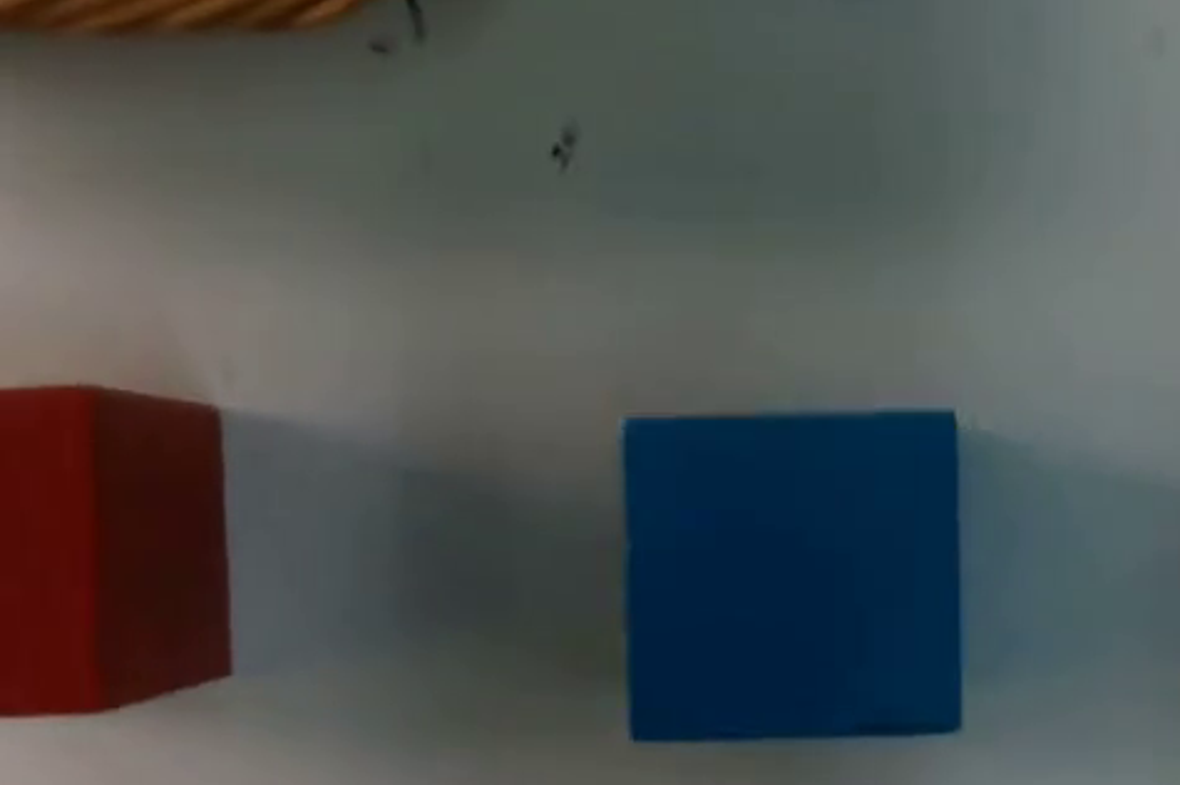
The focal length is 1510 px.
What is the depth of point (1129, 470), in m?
0.273
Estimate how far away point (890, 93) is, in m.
0.275
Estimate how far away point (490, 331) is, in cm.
27.6
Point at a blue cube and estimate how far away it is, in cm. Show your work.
Location: (788, 577)
Opposite edges: (627, 579), (960, 572)
Apparent size = √((960 − 627)² + (579 − 572)²) = 333 px
Real size ≈ 4.9 cm
Distance = focal length × real size / apparent size = 1510 × 4.9 / 333 = 22.2 cm
